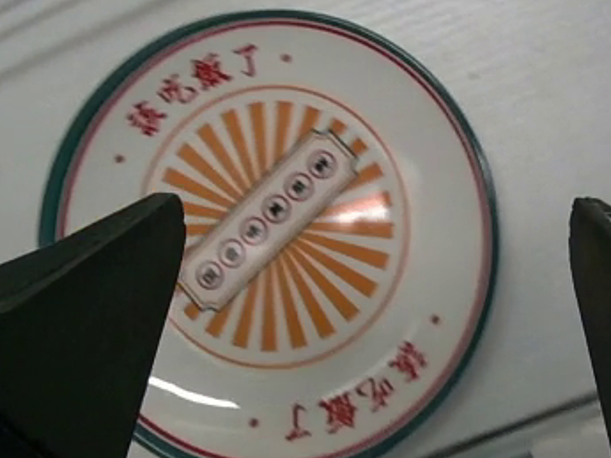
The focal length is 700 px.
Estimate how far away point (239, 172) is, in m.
0.292
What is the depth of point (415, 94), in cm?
28.2
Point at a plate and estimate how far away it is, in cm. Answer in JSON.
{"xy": [326, 170], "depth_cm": 28.7}
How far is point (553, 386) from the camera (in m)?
0.267
